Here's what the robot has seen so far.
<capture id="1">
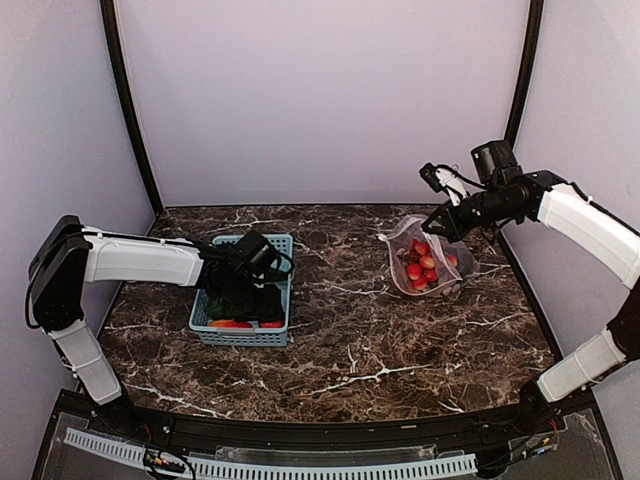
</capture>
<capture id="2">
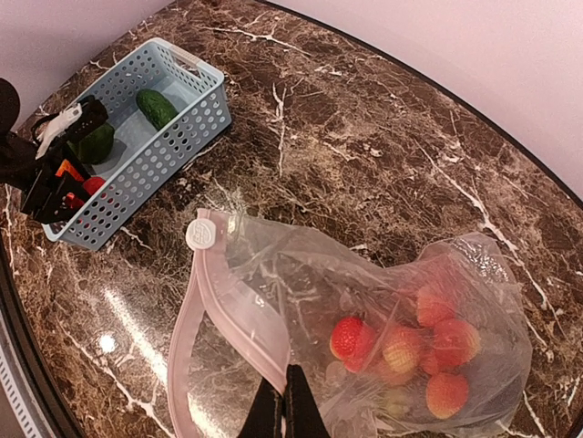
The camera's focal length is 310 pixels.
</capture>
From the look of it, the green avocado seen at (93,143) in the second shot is 39.5 centimeters from the camera.
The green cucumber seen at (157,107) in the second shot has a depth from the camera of 40.7 centimeters.
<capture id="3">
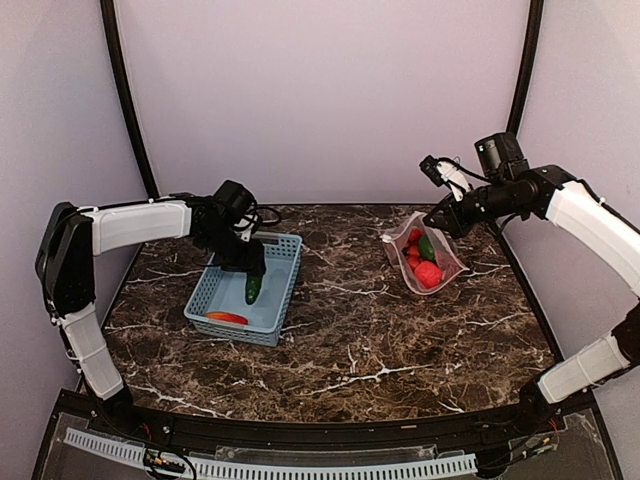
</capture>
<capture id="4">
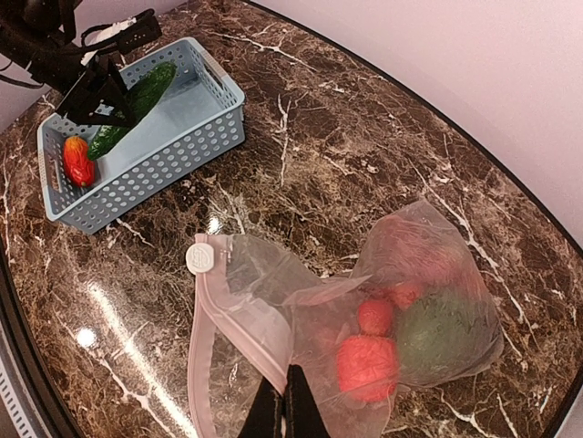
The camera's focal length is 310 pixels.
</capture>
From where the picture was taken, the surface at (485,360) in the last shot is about 30.0 centimeters away.
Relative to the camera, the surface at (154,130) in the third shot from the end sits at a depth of 44.0 centimeters.
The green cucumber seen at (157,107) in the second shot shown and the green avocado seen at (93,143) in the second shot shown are 11.2 centimeters apart.
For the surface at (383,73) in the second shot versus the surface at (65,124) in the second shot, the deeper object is the surface at (383,73) in the second shot.
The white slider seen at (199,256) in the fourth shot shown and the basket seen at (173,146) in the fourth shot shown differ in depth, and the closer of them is the white slider.
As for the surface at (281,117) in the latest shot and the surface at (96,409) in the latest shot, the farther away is the surface at (281,117) in the latest shot.
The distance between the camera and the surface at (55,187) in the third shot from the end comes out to 27.9 centimeters.
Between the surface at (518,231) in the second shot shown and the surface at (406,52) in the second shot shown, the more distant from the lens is the surface at (406,52) in the second shot shown.
